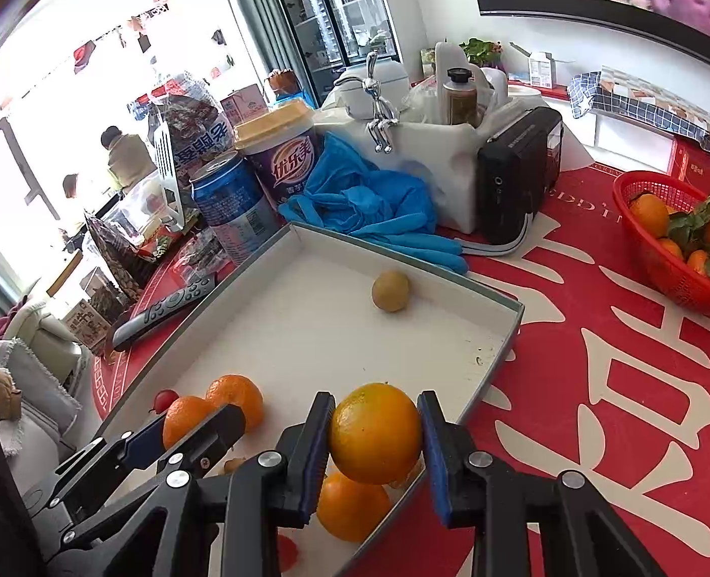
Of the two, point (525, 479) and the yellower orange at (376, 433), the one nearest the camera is point (525, 479).
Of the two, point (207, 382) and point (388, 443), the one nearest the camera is point (388, 443).
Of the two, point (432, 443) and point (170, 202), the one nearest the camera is point (432, 443).
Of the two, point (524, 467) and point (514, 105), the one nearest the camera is point (524, 467).
